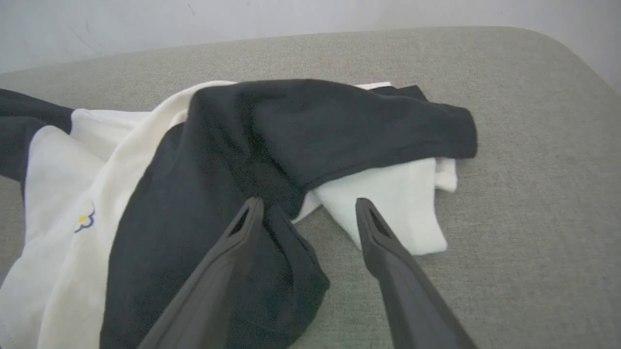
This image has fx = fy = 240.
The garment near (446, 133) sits 6.5 in from the camera.
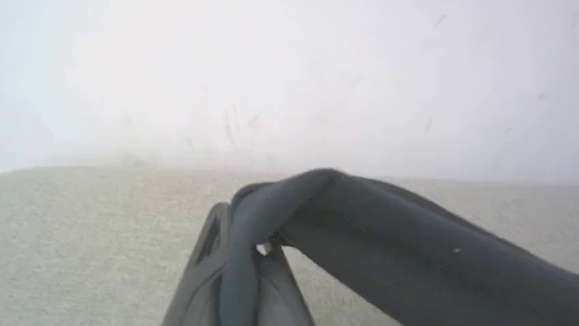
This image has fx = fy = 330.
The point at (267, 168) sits 19.6 in from the camera.
